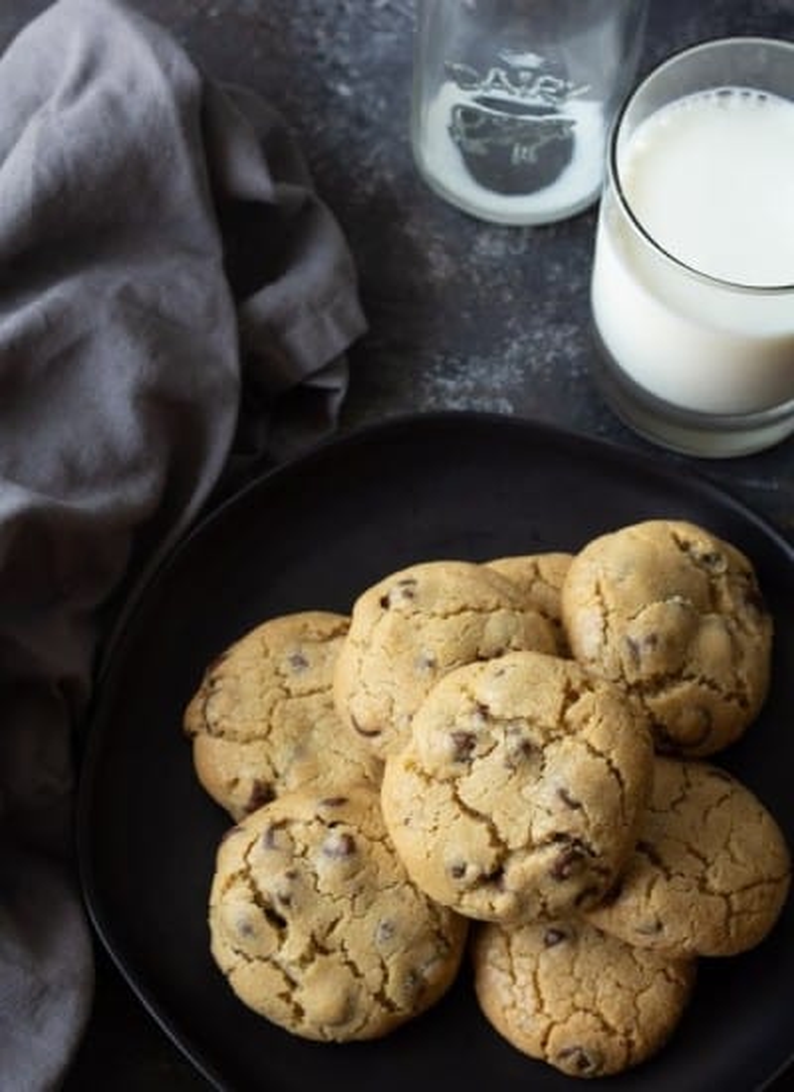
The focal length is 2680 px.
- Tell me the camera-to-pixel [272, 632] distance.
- 79.6 cm.
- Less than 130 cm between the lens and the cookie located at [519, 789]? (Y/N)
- Y.
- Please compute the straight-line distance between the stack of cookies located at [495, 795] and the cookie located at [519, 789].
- 0.7 cm.
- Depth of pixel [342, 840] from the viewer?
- 74.2 cm.
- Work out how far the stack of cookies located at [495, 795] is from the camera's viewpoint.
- 71.6 cm.
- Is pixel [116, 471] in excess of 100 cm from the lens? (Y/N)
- N.
